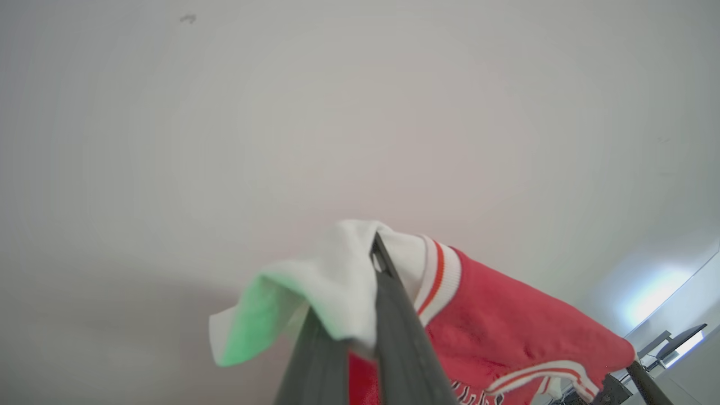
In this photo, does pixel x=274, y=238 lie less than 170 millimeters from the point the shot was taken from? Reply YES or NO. NO
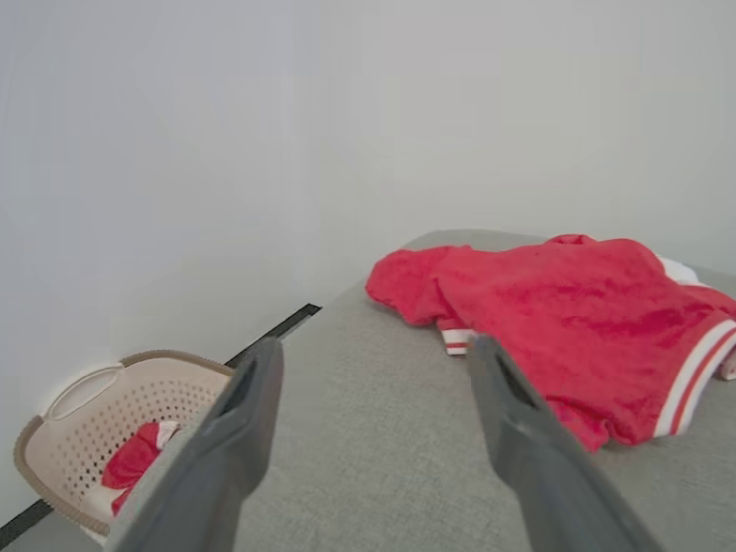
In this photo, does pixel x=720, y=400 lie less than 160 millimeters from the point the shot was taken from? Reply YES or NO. NO
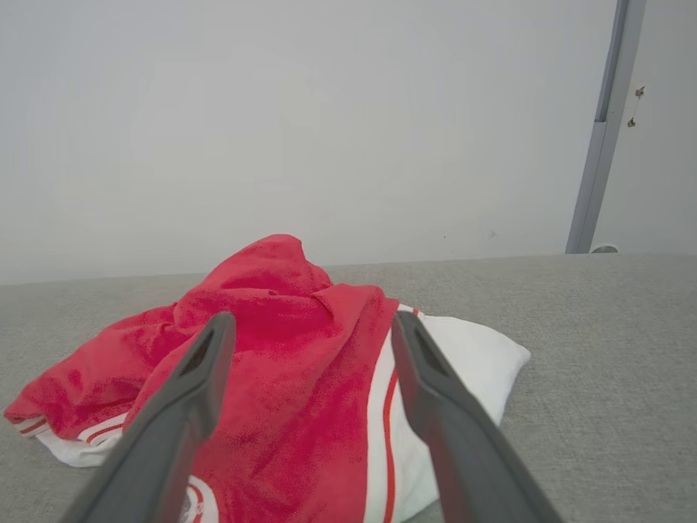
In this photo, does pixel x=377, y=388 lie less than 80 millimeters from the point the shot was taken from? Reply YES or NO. NO
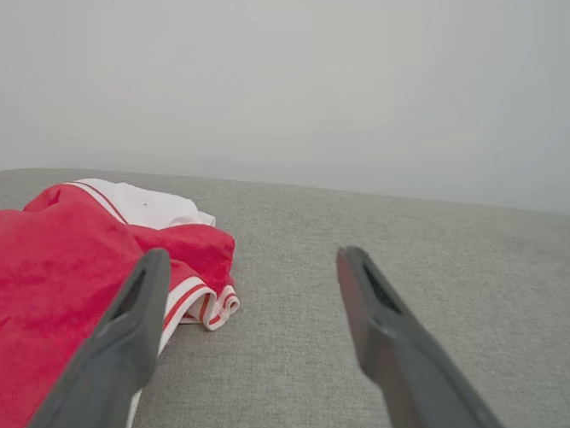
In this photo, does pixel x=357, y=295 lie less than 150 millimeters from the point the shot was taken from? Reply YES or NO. YES
